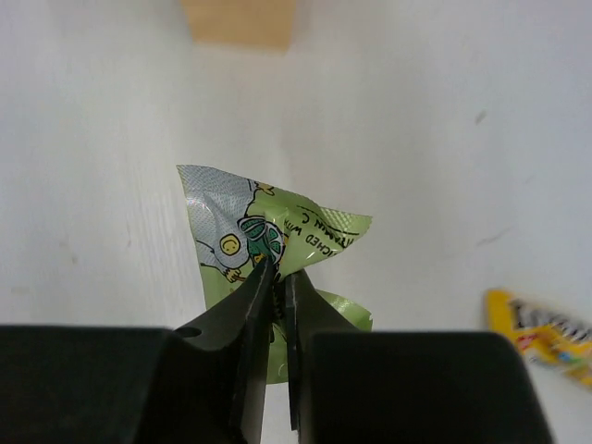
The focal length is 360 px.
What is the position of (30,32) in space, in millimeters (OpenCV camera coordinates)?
(-216, -158, 291)

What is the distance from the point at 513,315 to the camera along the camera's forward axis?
0.300 metres

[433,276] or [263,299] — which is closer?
[263,299]

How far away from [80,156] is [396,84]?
0.271m

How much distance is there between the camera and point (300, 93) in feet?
0.995

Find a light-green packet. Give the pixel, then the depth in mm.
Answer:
[296,230], 139 mm

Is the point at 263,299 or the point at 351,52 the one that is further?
the point at 351,52

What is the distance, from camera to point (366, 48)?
0.998 feet

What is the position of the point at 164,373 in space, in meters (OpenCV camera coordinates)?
(-0.015, 0.017, 0.042)

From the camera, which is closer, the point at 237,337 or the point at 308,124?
the point at 237,337

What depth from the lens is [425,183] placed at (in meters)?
0.311

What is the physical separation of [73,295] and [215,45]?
240mm

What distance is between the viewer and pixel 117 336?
0.034 metres

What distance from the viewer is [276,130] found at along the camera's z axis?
304 mm

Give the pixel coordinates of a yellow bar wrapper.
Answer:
(546, 338)

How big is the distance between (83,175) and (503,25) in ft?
1.242

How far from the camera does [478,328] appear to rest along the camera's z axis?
1.047ft

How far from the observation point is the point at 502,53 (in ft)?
1.016

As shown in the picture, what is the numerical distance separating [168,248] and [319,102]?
0.579 feet
